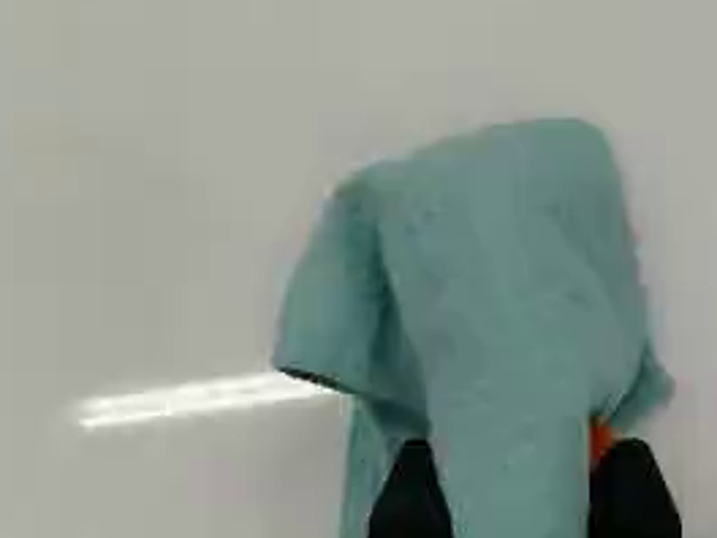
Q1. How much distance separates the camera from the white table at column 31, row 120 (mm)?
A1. about 274mm

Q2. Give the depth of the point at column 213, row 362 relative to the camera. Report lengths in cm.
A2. about 22.7cm

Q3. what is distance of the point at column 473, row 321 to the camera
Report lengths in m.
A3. about 0.170m

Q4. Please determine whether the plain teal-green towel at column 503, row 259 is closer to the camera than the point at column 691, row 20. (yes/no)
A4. yes

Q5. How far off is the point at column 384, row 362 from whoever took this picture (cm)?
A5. about 19.1cm

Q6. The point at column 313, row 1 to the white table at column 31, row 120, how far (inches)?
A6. about 4.4in

